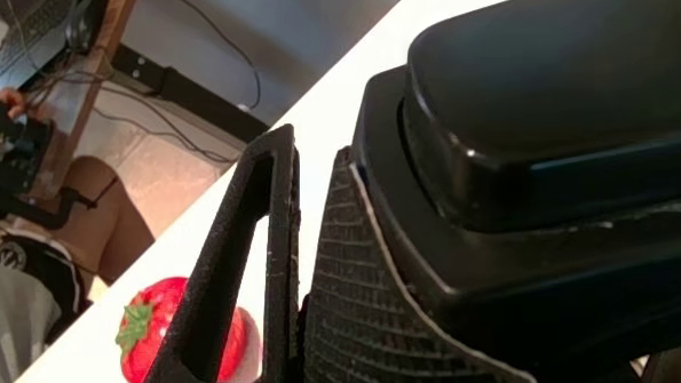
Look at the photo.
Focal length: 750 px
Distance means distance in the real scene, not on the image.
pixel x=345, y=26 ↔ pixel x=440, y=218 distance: 189cm
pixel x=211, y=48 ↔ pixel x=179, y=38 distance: 9cm
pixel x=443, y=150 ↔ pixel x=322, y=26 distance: 188cm
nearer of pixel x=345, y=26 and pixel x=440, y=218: pixel x=440, y=218
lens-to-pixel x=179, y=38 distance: 172cm
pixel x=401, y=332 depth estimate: 6cm
